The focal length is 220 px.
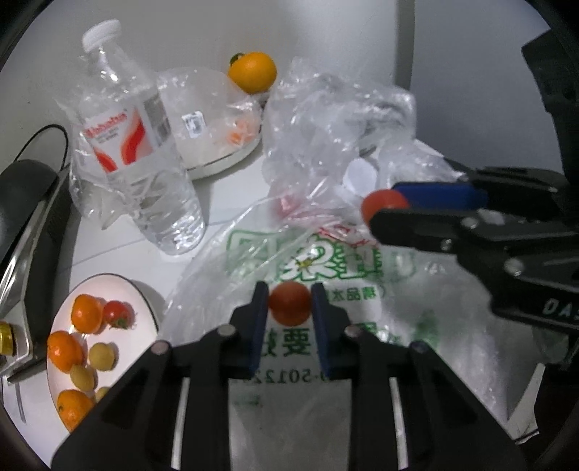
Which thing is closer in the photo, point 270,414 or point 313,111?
point 270,414

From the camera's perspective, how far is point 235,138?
0.256m

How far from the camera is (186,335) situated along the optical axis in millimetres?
117

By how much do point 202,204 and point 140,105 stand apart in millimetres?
155

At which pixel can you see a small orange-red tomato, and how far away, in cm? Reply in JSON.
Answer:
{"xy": [290, 303], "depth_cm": 11.7}

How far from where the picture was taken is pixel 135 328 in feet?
0.480

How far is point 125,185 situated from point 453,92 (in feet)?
1.913

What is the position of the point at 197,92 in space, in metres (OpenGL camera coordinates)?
(-0.111, 0.175, -0.218)

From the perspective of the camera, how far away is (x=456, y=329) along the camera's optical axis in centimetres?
13.1

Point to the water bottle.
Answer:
(134, 152)

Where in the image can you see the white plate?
[145,295]

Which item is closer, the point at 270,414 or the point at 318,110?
the point at 270,414

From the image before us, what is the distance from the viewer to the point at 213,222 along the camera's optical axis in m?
0.232

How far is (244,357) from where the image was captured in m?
0.068

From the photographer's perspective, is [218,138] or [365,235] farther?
[218,138]

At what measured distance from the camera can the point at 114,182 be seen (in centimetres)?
13.1

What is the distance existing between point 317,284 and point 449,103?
51.7cm

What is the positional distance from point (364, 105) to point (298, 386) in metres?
0.213

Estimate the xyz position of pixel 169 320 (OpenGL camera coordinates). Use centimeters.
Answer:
(-7.1, -5.2, -11.2)

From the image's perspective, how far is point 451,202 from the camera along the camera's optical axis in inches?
3.80

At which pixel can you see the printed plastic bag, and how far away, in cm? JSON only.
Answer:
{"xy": [326, 261], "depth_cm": 19.0}
